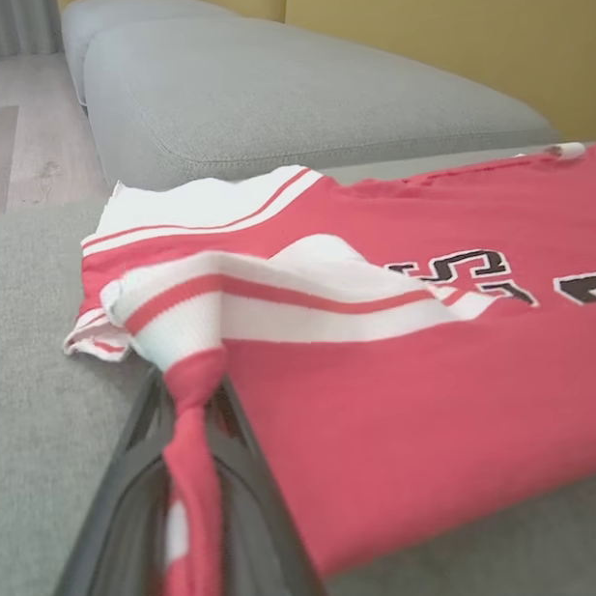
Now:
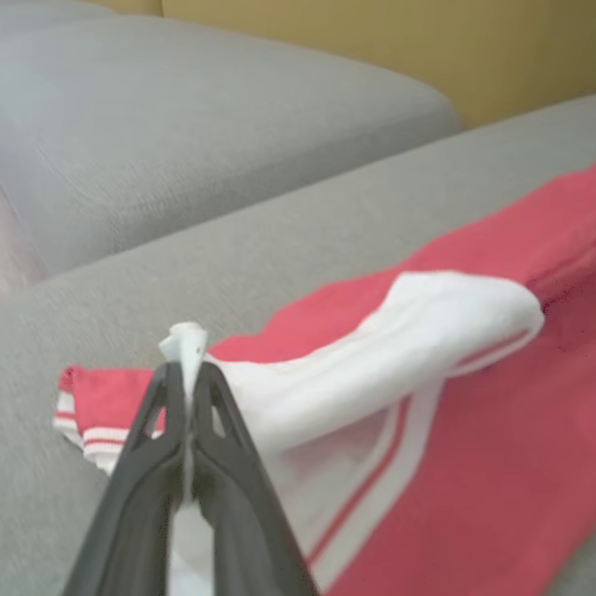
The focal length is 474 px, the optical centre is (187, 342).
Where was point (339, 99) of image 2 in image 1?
[433, 102]
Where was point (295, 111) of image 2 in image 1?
[385, 105]
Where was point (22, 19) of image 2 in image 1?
[152, 11]
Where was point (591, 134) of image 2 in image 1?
out of view
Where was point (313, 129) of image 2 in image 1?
[399, 124]
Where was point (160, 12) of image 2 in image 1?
[281, 18]
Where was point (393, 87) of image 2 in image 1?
[492, 101]
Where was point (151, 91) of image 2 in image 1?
[251, 72]
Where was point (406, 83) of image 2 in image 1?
[507, 101]
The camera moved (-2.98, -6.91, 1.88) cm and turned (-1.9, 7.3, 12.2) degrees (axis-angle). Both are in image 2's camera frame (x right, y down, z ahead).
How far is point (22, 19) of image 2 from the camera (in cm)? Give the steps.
In image 1: (152, 11)
Lens distortion: too large to triangulate
Estimated depth ≈ 139.0 cm
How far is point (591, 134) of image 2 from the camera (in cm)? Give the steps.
In image 1: out of view, so can't triangulate
Estimated depth ≈ 40.0 cm
